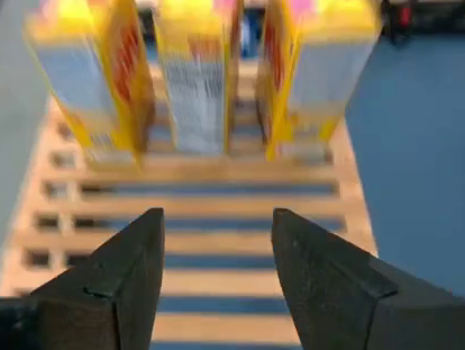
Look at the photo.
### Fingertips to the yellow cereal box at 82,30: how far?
About 12.8 centimetres from the yellow cereal box at 82,30.

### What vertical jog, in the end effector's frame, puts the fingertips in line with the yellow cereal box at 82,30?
The up/down offset of the yellow cereal box at 82,30 from the tool axis, in the gripper frame, is 5.4 centimetres up.

